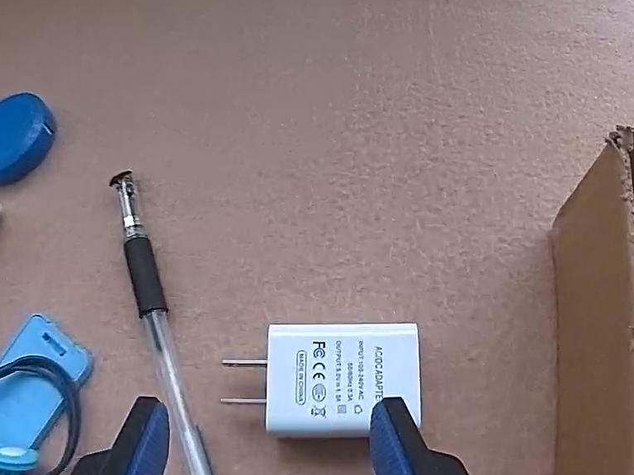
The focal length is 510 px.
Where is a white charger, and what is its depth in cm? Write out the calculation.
Pixel: (343, 378)
Opposite edges: (320, 323), (320, 436)
Span in the image = 436 - 323 = 113 px
Actual span ~ 3.4 cm
Depth = focal length * actual span / span in the image = 510 * 3.4 / 113 = 15.3 cm
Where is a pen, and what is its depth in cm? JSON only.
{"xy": [165, 357], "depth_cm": 17.6}
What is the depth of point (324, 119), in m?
0.207
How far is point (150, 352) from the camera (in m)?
0.183
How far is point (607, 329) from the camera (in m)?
0.120
